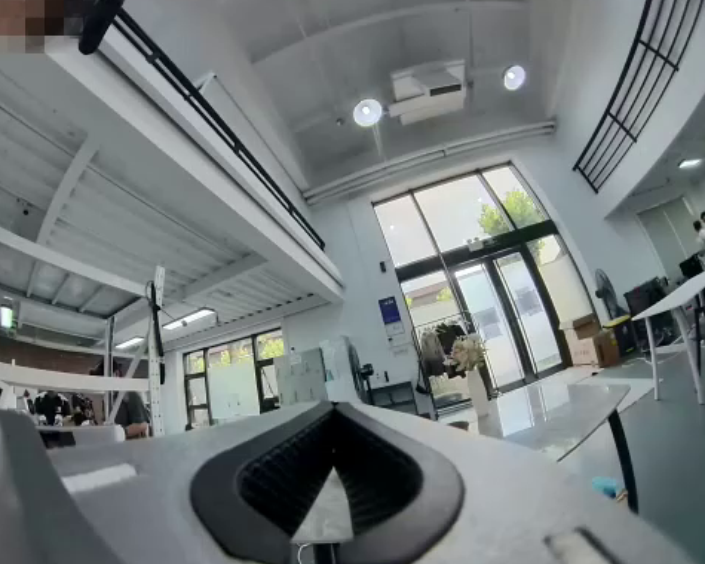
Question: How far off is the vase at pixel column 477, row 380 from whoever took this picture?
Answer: 89 centimeters

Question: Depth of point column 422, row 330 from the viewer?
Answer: 373 centimeters

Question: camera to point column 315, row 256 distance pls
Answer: 306 centimeters

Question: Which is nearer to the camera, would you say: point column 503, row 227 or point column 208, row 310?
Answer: point column 208, row 310

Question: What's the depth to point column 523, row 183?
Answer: 426 centimeters

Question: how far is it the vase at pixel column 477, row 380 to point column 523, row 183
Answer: 545 centimeters

